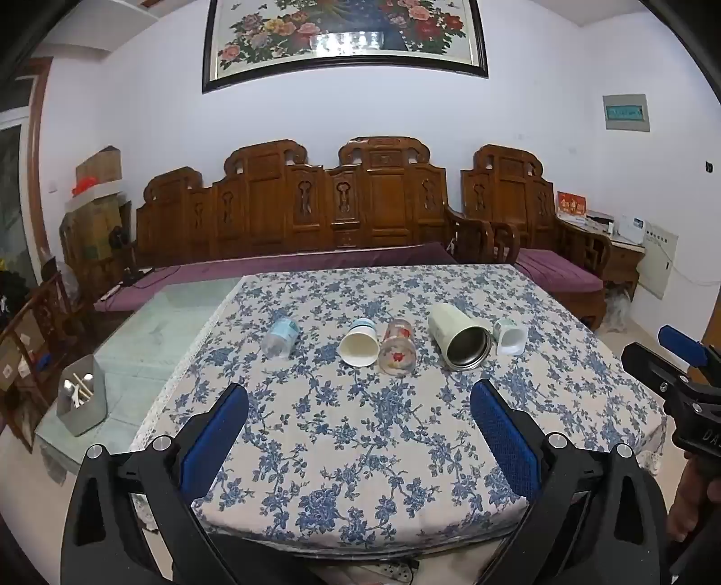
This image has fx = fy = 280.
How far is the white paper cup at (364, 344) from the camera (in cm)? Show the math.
Actual size ≈ 6.6 cm
Opposite edges: (346, 334), (378, 353)
Size in pixels = √((378 - 346)² + (353 - 334)²) = 37 px
Distance from the camera = focal length · actual size / size in pixels = 280 · 6.6 / 37 = 49.9 cm
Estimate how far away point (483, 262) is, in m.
1.021
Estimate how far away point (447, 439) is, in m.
0.342
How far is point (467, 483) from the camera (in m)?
0.275
